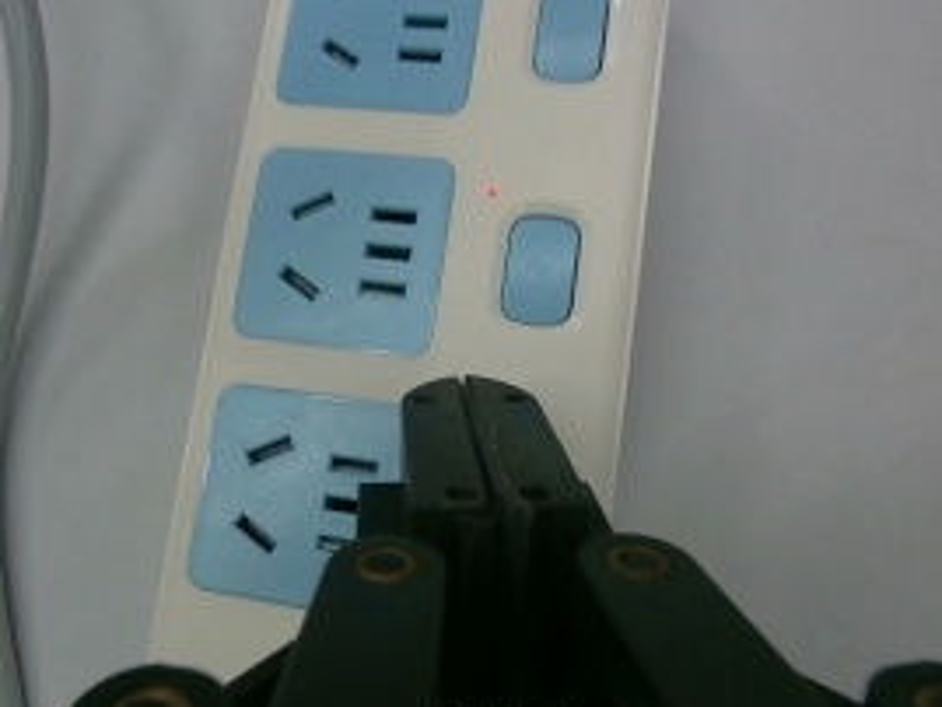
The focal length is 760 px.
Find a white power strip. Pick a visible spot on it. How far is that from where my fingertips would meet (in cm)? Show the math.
Where the fingertips would meet: at (467, 439), depth ≈ 11.4 cm
White power strip: at (432, 243), depth ≈ 12.6 cm
Ahead = object depth - fingertip depth = 12.6 - 11.4 = 1.2 cm
Right of the fingertips ≈ -0.5 cm
Down from the fingertips ≈ -3.2 cm
Distance = √(ahead² + right² + down²) = √(1.2² + (-0.5)² + (-3.2)²) = 3.5 cm
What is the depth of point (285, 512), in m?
0.12
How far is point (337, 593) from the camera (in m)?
0.07
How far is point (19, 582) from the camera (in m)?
0.16
